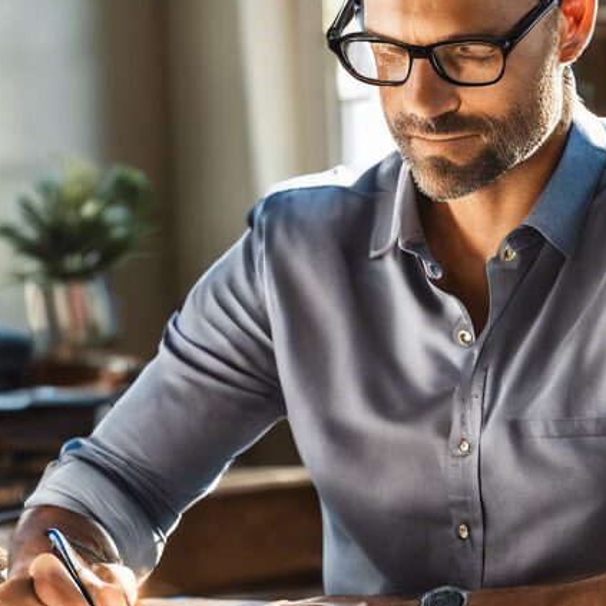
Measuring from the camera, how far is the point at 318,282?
1.85m

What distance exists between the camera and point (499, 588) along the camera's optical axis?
151 centimetres

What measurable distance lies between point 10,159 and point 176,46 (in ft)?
2.32

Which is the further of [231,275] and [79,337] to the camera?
[79,337]

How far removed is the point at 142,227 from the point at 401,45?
344cm

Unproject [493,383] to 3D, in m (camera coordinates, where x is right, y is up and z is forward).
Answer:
(0.18, -0.08, 1.72)

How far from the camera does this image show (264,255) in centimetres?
189

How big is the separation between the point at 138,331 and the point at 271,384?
11.2 feet

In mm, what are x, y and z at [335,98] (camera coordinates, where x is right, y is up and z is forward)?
(92, 572, 5121)

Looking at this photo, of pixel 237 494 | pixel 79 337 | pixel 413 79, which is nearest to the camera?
pixel 413 79

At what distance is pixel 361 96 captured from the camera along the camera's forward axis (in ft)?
16.7

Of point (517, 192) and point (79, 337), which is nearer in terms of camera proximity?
point (517, 192)

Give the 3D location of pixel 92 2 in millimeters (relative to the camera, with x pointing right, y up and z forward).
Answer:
(-607, 869, 5327)

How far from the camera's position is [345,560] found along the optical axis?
1.82 m

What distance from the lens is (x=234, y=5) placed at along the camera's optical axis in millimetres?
5053

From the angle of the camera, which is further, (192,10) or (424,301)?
(192,10)

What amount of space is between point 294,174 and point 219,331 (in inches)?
127

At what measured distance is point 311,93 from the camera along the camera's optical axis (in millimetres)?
5132

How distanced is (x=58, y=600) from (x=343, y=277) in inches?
21.8

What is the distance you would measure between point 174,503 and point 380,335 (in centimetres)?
27

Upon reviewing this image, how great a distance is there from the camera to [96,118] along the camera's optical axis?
5.34 meters

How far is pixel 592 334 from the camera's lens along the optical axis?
5.53 feet

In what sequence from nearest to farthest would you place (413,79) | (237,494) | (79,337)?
(413,79) < (237,494) < (79,337)
